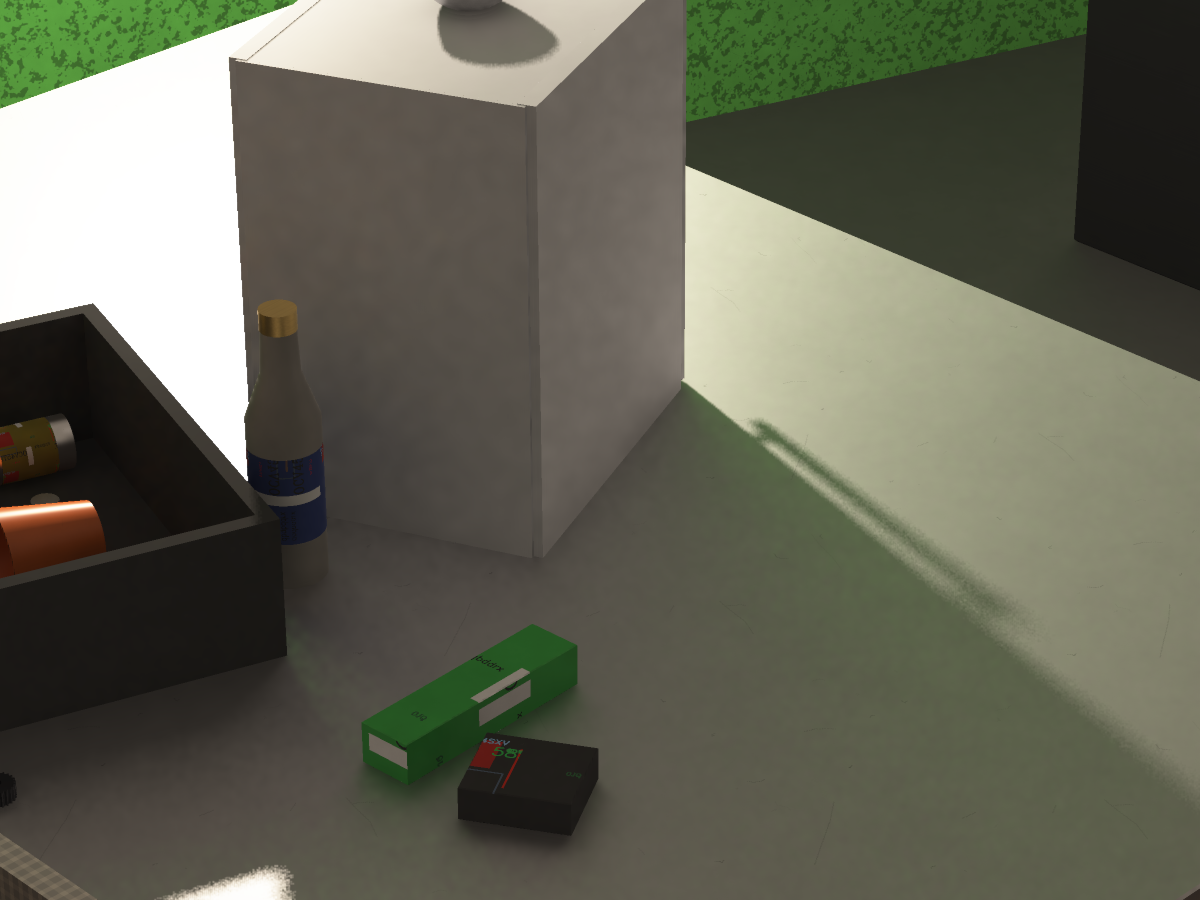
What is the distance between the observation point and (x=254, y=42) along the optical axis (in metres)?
2.940

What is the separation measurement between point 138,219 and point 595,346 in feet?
2.250

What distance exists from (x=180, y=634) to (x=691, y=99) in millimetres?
3021

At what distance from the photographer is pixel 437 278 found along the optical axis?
2932 millimetres

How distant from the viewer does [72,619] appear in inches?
109.97

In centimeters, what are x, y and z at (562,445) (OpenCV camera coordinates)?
(-3.0, -0.4, 301.7)

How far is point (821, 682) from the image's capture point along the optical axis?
286.0 cm

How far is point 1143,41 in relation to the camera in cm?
517.7

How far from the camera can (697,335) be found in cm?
335.4

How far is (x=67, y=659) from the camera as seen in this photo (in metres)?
2.807

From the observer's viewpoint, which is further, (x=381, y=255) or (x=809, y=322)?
(x=809, y=322)

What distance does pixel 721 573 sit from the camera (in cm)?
299.9

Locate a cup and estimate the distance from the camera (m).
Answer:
(48, 535), 2.931 m

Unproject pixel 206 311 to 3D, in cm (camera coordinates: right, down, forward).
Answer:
(-35.1, -12.4, 340.0)

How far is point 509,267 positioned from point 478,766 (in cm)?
41.0

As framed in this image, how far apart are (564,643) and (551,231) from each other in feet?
1.043

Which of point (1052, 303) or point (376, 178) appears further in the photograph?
point (1052, 303)

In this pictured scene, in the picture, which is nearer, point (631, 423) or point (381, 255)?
point (381, 255)
